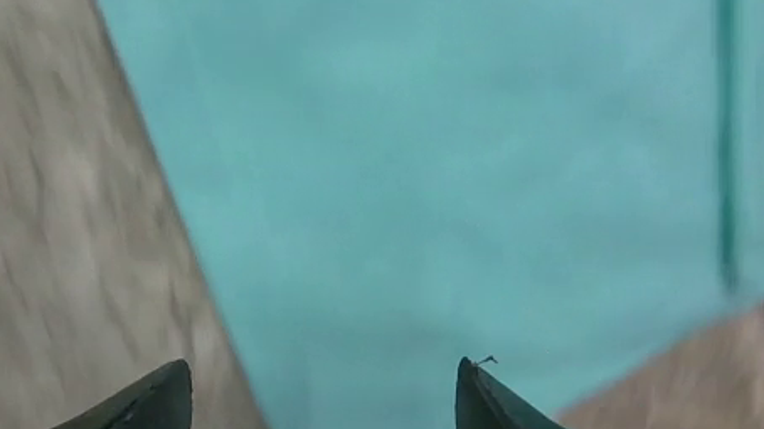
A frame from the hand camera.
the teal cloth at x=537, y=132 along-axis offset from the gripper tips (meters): 0.13
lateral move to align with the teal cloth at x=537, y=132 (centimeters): right by 8
